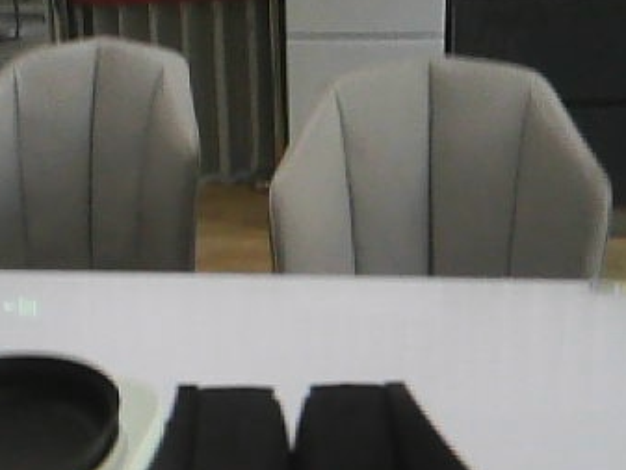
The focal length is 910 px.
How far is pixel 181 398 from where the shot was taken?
0.355ft

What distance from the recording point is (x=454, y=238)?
1375mm

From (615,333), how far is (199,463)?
30.77 inches

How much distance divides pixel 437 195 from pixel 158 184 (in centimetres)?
50.3

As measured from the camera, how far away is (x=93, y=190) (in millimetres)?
1701

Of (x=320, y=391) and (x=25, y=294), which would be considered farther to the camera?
(x=25, y=294)

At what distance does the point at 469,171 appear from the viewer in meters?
1.36

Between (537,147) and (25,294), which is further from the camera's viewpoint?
(537,147)

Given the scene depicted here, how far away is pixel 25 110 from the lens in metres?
1.67

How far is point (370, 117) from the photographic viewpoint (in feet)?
4.49

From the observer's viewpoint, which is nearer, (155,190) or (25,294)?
(25,294)

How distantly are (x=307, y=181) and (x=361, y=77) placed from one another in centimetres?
18.7

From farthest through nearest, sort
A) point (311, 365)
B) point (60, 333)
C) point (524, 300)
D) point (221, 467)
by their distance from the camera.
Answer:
point (524, 300) > point (60, 333) > point (311, 365) > point (221, 467)

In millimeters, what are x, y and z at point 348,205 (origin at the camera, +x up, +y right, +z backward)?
(44, 52, -1357)

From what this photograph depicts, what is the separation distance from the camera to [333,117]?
4.437ft

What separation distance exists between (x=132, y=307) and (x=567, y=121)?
708mm

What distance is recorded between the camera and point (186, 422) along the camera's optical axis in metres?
0.10

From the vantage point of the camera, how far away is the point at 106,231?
169.3cm

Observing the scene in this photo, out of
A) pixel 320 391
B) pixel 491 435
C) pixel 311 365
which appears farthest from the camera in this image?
pixel 311 365

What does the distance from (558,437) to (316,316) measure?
274 millimetres

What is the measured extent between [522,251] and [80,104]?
859 millimetres

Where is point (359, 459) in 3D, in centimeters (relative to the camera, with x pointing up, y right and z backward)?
(-2.4, 0.5, -10.0)

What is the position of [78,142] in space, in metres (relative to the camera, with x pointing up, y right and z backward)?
(0.174, -0.438, -1.690)
